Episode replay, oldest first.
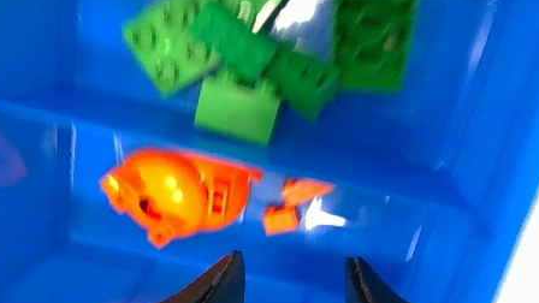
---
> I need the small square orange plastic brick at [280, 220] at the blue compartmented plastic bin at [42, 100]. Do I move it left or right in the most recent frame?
left
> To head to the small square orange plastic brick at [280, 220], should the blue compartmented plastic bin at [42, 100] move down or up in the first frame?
down
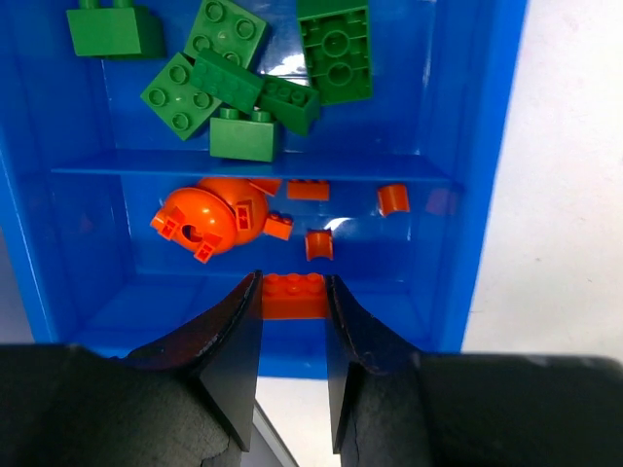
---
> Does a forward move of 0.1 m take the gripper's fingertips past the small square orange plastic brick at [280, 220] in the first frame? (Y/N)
Y
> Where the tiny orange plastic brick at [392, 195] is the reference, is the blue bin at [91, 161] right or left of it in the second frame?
left
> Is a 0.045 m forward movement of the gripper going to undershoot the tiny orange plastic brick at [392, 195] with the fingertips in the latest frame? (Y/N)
Y
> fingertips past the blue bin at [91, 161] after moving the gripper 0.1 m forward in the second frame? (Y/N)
Y
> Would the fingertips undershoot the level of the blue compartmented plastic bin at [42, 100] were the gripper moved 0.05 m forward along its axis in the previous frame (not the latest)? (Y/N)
Y
